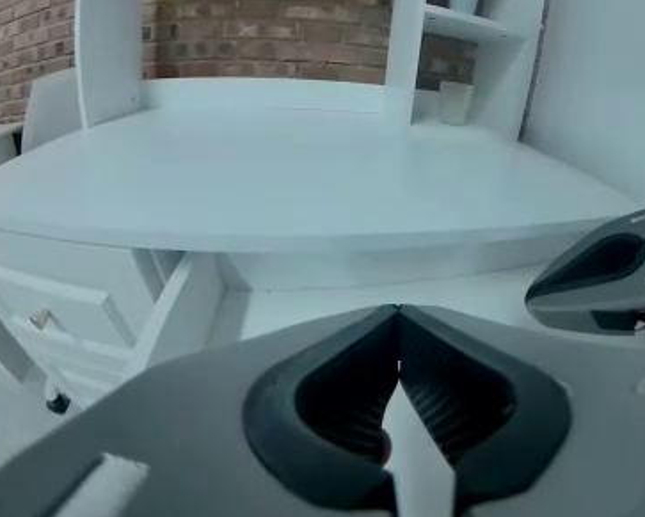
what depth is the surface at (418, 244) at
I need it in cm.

20.8

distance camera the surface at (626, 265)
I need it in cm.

11.2

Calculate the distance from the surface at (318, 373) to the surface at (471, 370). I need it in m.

0.043

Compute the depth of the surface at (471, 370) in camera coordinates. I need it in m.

0.070

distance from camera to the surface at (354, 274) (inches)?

12.7

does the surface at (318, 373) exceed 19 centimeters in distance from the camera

no

